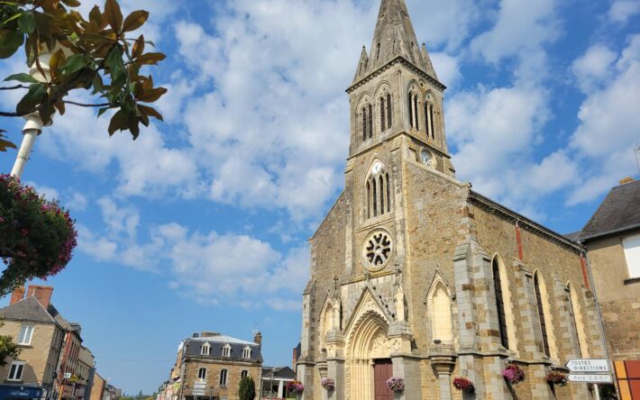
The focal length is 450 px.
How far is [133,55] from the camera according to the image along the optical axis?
312 centimetres

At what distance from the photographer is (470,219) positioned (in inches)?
759

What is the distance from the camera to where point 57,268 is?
6.67 m

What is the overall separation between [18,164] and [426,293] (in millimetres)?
16134

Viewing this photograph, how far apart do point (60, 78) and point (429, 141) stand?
2413 cm

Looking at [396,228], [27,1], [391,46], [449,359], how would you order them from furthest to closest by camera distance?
[391,46]
[396,228]
[449,359]
[27,1]

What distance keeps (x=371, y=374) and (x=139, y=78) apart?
21.1 m

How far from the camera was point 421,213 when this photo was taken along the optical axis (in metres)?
21.4

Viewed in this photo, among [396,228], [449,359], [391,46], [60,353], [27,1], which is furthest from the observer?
[60,353]

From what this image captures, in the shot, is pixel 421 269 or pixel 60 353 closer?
pixel 421 269

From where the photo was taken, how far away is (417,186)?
22141 millimetres

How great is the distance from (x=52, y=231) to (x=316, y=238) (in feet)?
69.6

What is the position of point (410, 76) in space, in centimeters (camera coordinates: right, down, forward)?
(529, -724, 2623)

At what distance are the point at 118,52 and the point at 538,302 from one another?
950 inches

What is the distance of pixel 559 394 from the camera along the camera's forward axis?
1962 cm

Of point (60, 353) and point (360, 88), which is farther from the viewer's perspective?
point (60, 353)

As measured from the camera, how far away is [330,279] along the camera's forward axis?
82.1ft

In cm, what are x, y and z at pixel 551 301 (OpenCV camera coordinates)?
(1181, 518, 2294)

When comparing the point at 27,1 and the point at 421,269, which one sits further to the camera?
the point at 421,269

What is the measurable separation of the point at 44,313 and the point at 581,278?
37892 mm

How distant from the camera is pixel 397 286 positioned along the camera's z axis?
2061 cm

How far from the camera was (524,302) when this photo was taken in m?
19.9

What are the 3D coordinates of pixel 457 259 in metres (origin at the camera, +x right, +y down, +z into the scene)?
(5.67, 2.43, 18.52)
